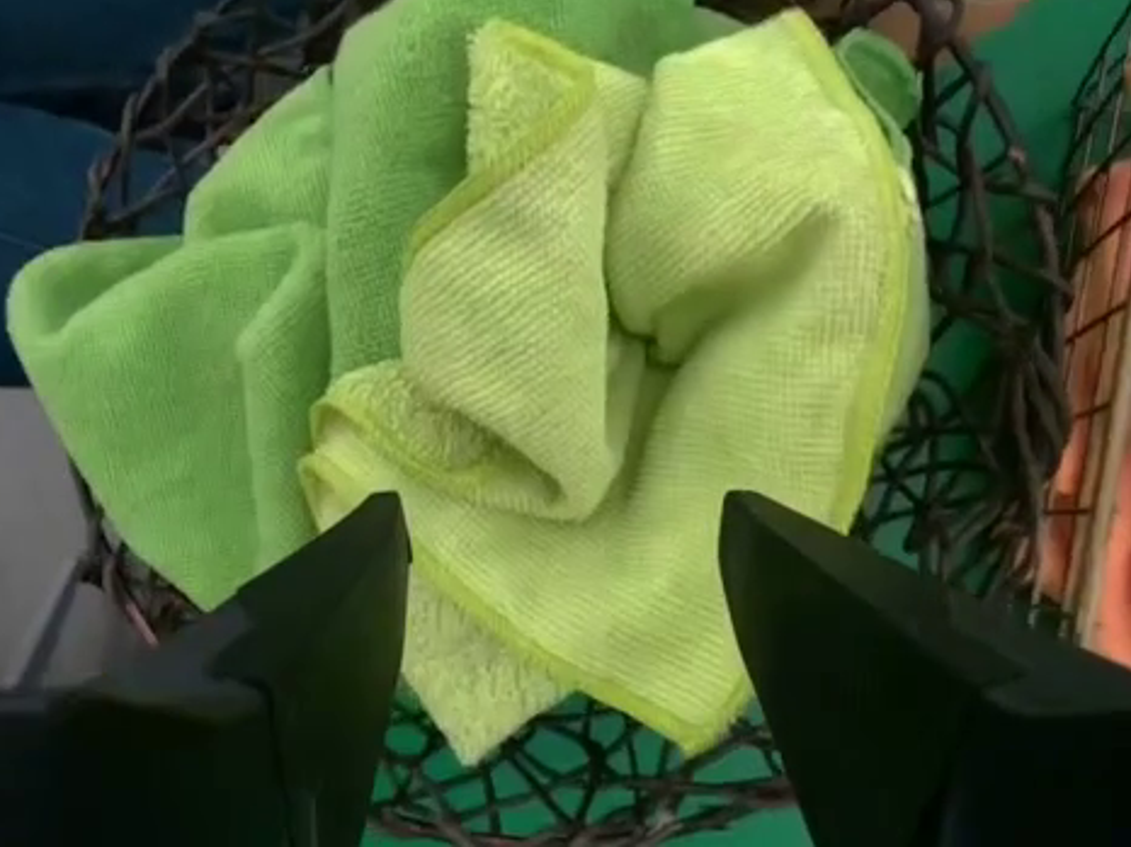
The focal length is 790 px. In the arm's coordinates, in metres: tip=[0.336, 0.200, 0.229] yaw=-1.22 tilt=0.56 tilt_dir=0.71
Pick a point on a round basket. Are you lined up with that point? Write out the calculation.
Round basket: pixel (583, 782)
Spot straight below the gripper: (606, 541)
Offset right in the image ≈ -0.012 m
Offset up in the image ≈ -0.074 m
Image right, in the arm's axes = (cos(yaw), sin(yaw)) = (cos(-1.22), sin(-1.22)) = (0.344, -0.939)
Image up, in the arm's axes = (-sin(yaw), cos(yaw)) = (0.939, 0.344)
Move = offset right × image right + offset up × image up = -0.012 × (0.344, -0.939) + (-0.074) × (0.939, 0.344) = (-0.074, -0.014) m
Goal = tip + move = (0.336, 0.200) + (-0.074, -0.014) = (0.262, 0.186) m
Distance to move = √((-0.074)² + (-0.014)²) = 0.075 m
Lined up (within 0.02 m)? 0.075 ≥ 0.02, so no
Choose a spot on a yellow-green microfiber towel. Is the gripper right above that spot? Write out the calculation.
Yellow-green microfiber towel: pixel (666, 292)
Spot straight below the gripper: (606, 541)
Offset right in the image ≈ 0.016 m
Offset up in the image ≈ 0.056 m
Image right, in the arm's axes = (cos(yaw), sin(yaw)) = (cos(-1.22), sin(-1.22)) = (0.344, -0.939)
Image up, in the arm's axes = (-sin(yaw), cos(yaw)) = (0.939, 0.344)
Move = offset right × image right + offset up × image up = 0.016 × (0.344, -0.939) + 0.056 × (0.939, 0.344) = (0.058, 0.004) m
Goal = tip + move = (0.336, 0.200) + (0.058, 0.004) = (0.394, 0.204) m
Distance to move = √(0.058² + 0.004²) = 0.058 m
Lined up (within 0.02 m)? 0.058 ≥ 0.02, so no
